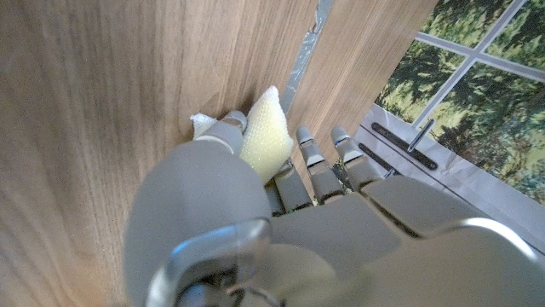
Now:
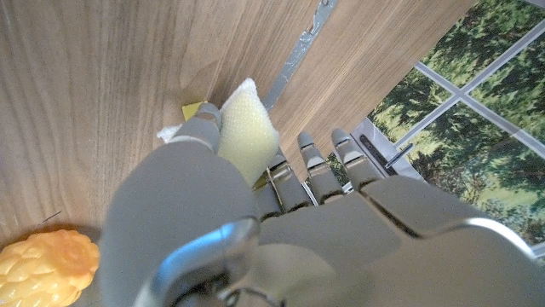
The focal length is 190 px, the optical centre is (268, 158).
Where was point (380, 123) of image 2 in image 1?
[390, 106]
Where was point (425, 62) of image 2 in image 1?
[426, 31]
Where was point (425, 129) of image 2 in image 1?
[444, 100]
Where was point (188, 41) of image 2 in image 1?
[182, 80]
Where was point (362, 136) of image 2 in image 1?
[374, 124]
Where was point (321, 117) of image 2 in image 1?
[331, 117]
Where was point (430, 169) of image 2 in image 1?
[461, 142]
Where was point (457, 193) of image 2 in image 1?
[500, 160]
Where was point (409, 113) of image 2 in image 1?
[421, 88]
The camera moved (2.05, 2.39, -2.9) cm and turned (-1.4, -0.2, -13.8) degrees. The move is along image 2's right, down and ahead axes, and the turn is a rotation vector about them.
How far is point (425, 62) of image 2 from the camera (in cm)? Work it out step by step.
Match in image 1: (426, 31)
Lens distortion: small, but non-square pixels can throw off triangulation
Estimated depth ≈ 33.3 cm
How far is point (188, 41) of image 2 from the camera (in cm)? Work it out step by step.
Match in image 1: (182, 80)
Lens distortion: small, but non-square pixels can throw off triangulation
Estimated depth ≈ 14.6 cm
